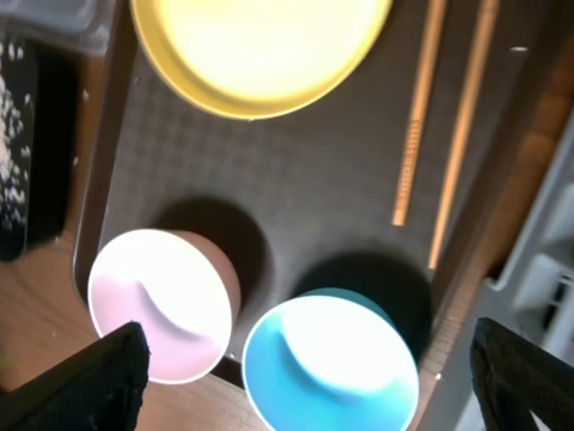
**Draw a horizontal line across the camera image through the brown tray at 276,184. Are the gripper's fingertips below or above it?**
The gripper's fingertips appear below the brown tray at 276,184 in the camera image.

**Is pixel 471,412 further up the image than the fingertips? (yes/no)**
No.

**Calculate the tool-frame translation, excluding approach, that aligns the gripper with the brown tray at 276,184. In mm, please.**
The sideways and vertical offset from the gripper's axis to the brown tray at 276,184 is 20 mm to the left and 32 mm down.

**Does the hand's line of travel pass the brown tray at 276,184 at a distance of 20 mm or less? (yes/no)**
no

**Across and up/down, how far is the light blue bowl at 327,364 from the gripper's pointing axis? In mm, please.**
Move 19 mm to the right and 165 mm down.

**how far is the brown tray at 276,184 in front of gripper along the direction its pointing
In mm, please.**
205 mm.

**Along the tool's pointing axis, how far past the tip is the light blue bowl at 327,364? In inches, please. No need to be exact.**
Approx. 6 in.

